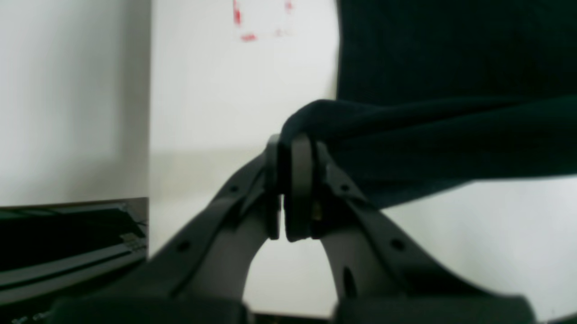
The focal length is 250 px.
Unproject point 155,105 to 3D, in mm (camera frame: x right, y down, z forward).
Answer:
(-223, -96, 395)

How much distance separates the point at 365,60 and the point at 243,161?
7.92 inches

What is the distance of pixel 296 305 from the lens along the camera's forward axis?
30.2 centimetres

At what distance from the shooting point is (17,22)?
334 millimetres

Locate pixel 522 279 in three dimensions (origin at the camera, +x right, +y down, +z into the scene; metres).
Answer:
(0.220, 0.110, 0.230)

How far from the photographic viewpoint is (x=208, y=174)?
355 millimetres

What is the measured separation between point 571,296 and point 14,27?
72.9 cm

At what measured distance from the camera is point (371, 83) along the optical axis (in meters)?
0.277

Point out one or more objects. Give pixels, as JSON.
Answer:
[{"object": "shirt", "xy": [428, 134]}]

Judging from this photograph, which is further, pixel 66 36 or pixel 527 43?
pixel 66 36

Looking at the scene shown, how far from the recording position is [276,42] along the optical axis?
1.116 feet

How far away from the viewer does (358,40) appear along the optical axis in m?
0.298

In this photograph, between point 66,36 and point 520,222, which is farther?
point 66,36

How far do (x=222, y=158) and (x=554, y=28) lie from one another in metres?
0.395

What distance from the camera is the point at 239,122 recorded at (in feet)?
1.141

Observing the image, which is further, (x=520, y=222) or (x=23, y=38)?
(x=23, y=38)

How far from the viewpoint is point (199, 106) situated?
371mm

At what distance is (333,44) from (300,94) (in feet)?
0.244
